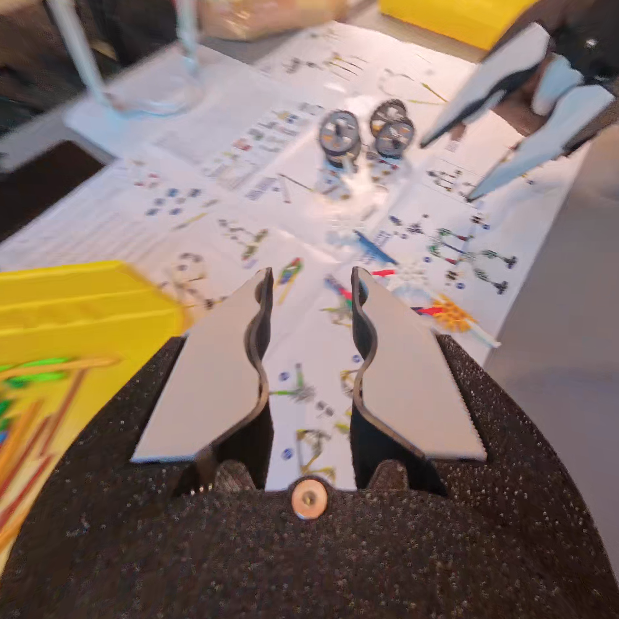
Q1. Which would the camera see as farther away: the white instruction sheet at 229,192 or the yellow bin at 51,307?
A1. Looks like the white instruction sheet.

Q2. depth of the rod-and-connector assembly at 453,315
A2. Approximately 261 mm.

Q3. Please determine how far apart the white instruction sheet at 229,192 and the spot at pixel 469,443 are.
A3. About 333 mm.

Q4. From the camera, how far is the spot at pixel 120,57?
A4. Maybe 1662 mm.

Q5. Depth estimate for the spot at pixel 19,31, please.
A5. Around 1910 mm.

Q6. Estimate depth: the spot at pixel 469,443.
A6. Around 65 mm.

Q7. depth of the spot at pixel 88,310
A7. 209 mm or so.

